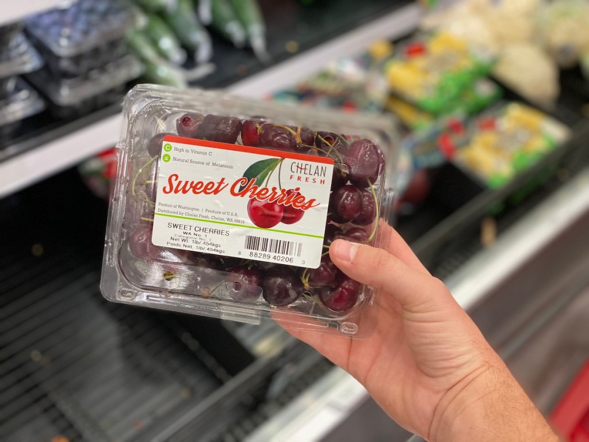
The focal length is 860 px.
- depth reading for the plastic clamshell container at (209, 266) (mm): 531
- the product label at (242, 201) observed depth (mm): 518
- distance from the dark red cherry at (363, 163) to the product label at (242, 201) (mm): 78
- the dark red cherry at (363, 163) range from camera (mm): 526
- pixel (211, 270) camera depth (mm): 532
